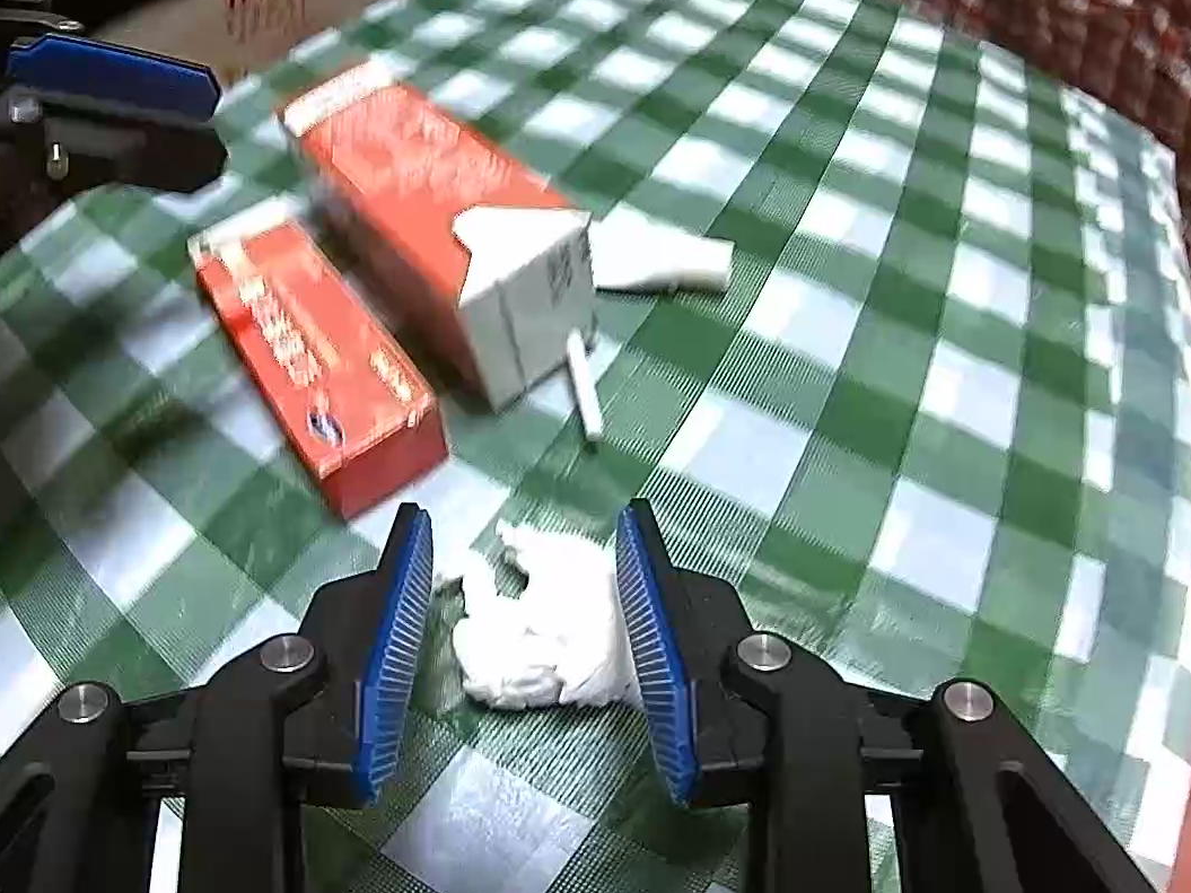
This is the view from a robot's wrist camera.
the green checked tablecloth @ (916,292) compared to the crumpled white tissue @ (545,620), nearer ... The crumpled white tissue
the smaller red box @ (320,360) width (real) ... 3.6 cm
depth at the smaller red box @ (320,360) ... 16.8 cm
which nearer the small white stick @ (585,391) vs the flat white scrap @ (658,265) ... The small white stick
